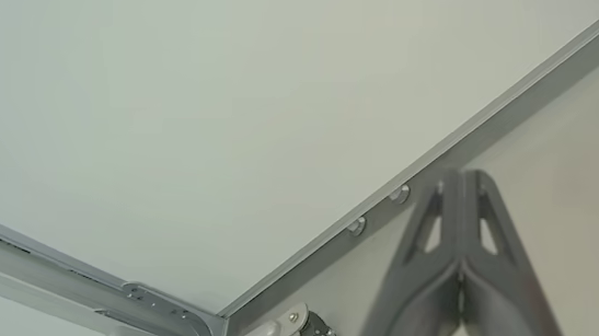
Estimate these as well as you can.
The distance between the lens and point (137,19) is 67.0 centimetres.
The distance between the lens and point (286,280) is 101.1 centimetres.
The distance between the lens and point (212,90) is 72.7 centimetres.
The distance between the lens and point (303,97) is 72.9 centimetres.
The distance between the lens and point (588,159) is 62.2 centimetres.
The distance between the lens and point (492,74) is 68.8 centimetres.
